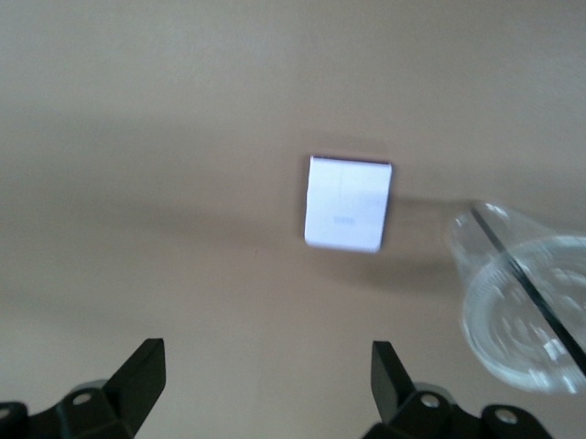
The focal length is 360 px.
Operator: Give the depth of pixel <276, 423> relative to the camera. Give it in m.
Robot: Approx. 0.459 m
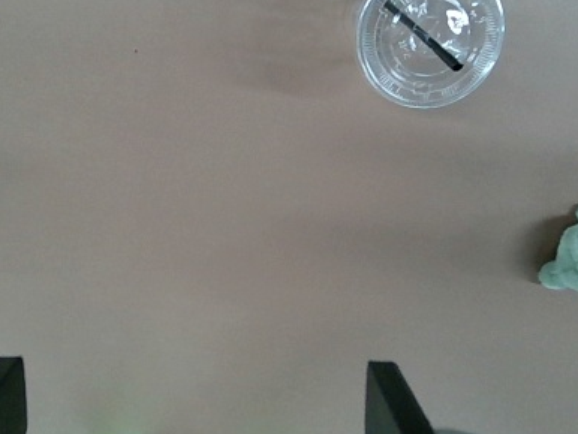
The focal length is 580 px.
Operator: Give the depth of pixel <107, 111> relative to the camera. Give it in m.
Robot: Approx. 0.527 m
